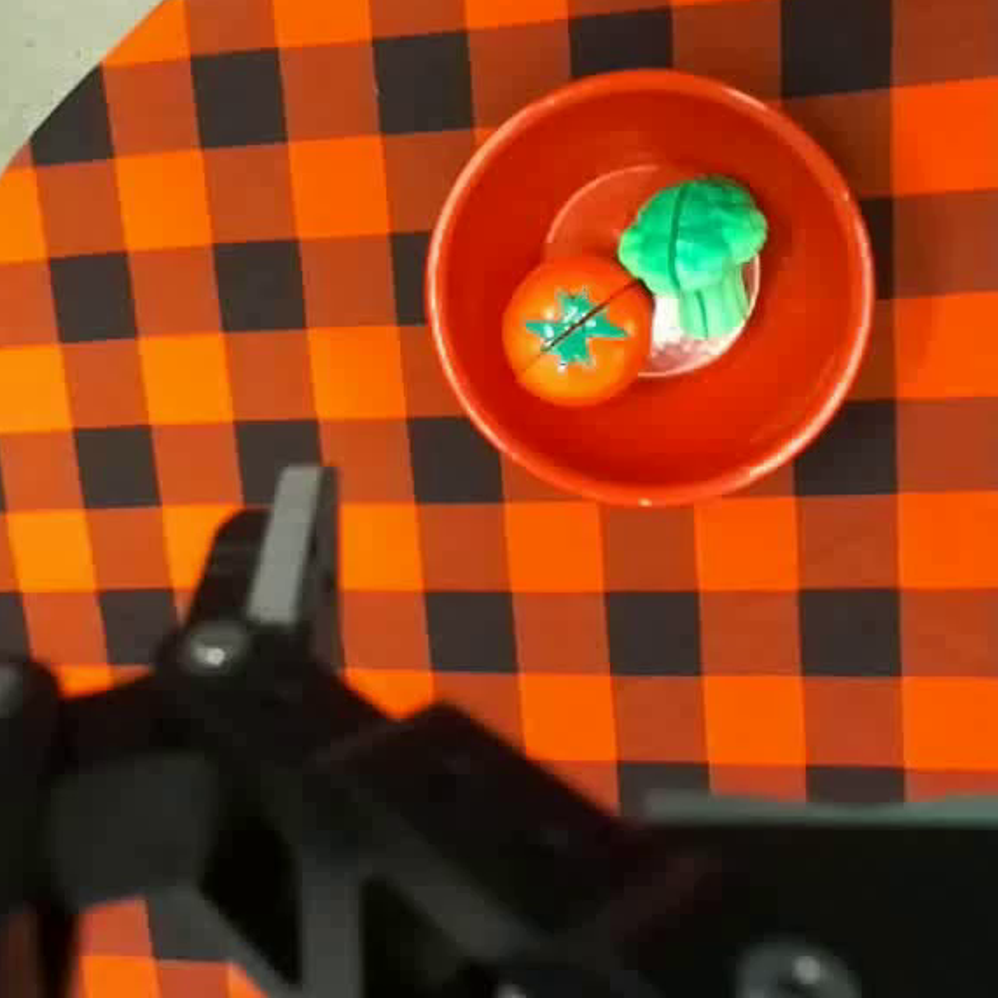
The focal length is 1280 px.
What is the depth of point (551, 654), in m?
0.582
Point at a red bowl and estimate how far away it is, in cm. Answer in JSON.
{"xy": [652, 117], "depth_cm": 50.8}
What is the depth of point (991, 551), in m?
0.524
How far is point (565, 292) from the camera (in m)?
0.526
